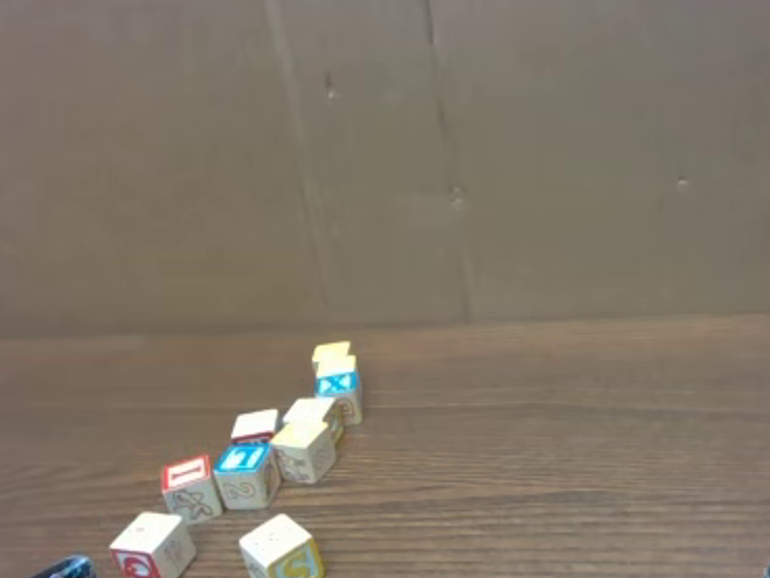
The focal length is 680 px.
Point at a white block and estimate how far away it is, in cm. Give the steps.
Pixel: (192, 500)
Edges: (181, 461), (200, 523)
Apparent size = √((200 - 181)² + (523 - 461)²) = 65 px
Physical size ≈ 4.1 cm
Depth = focal length × physical size / apparent size = 680 × 4.1 / 65 = 42.9 cm
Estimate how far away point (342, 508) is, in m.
0.420
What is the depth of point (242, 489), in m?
0.426
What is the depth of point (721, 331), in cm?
55.3
